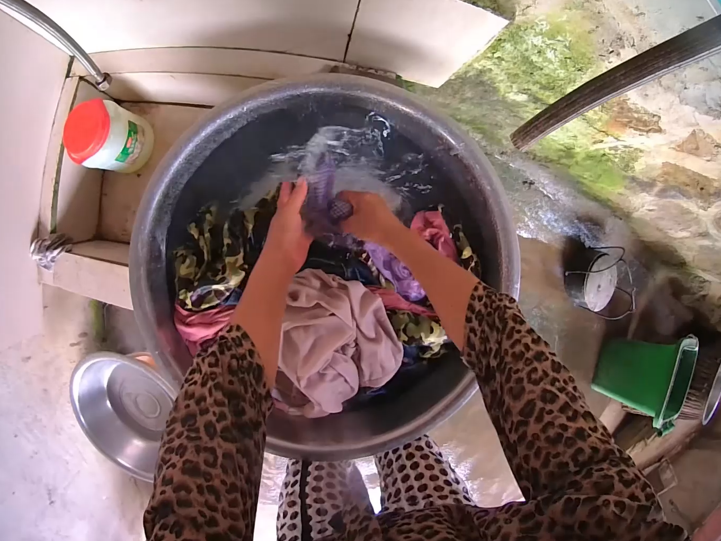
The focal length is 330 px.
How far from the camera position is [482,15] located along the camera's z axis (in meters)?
0.363

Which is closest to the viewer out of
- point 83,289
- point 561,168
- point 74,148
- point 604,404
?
point 74,148

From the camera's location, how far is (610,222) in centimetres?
116.1

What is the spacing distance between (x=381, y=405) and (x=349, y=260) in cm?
31.0

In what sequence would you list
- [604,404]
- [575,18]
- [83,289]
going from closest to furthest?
[575,18] < [83,289] < [604,404]

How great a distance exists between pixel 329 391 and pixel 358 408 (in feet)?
0.471

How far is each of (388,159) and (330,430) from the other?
0.565m

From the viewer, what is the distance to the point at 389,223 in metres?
0.450

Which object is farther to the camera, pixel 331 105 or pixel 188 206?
pixel 188 206

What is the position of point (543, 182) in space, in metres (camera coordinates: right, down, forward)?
(0.709, -0.322, 1.081)

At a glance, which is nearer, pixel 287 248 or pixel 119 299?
pixel 287 248

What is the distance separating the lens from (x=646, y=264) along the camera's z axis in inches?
64.92

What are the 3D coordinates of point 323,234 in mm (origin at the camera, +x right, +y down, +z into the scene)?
(-57, -56, 506)

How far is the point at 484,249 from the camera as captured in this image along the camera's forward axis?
58.7 centimetres

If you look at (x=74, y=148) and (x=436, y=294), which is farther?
(x=74, y=148)

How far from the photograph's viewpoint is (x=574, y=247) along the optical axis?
1217 mm

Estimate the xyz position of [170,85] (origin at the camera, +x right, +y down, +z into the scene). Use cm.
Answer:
(-48.5, -46.6, 63.2)

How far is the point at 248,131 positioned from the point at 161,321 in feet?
1.304

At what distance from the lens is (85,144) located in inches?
20.29

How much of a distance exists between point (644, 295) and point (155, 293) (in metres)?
2.516

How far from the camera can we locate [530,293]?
131.4 cm

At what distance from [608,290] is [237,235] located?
1445mm

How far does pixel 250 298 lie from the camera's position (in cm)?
36.4
